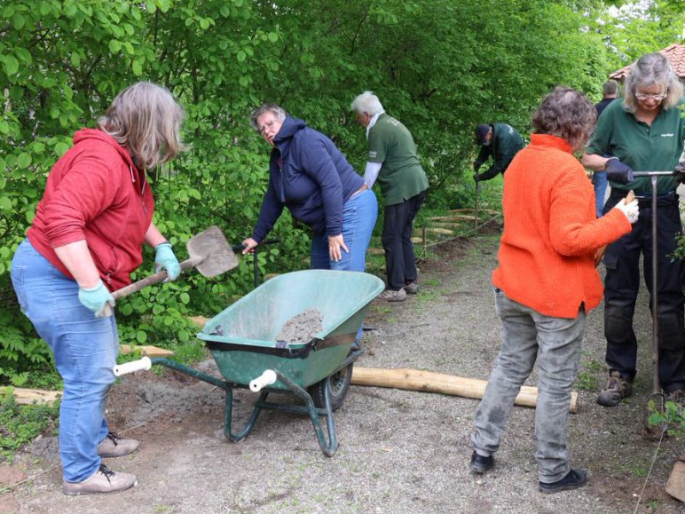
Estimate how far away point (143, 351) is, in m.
5.156
